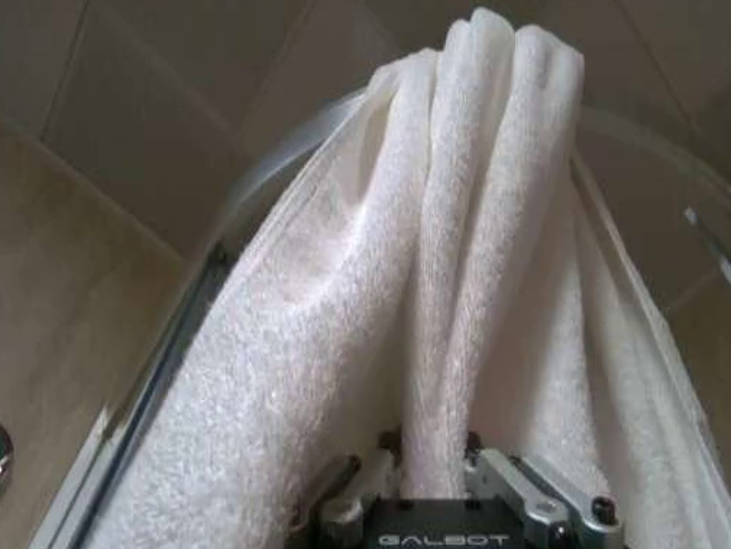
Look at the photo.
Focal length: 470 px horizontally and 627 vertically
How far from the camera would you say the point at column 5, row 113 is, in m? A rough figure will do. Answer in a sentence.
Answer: The distance between the lens and the point at column 5, row 113 is 0.95 m.
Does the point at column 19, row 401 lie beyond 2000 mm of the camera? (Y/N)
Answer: N.
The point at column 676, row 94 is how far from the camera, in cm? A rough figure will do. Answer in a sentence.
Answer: The point at column 676, row 94 appears at a camera distance of 80 cm.
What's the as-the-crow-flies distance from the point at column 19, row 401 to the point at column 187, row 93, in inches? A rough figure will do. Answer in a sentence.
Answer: Measured in 3D, the distance from the point at column 19, row 401 to the point at column 187, row 93 is 18 in.
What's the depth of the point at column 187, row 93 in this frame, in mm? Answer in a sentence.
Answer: Measured from the camera, the point at column 187, row 93 is 893 mm away.
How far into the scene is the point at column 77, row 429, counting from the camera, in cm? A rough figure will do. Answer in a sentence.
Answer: The z-distance from the camera to the point at column 77, row 429 is 77 cm.
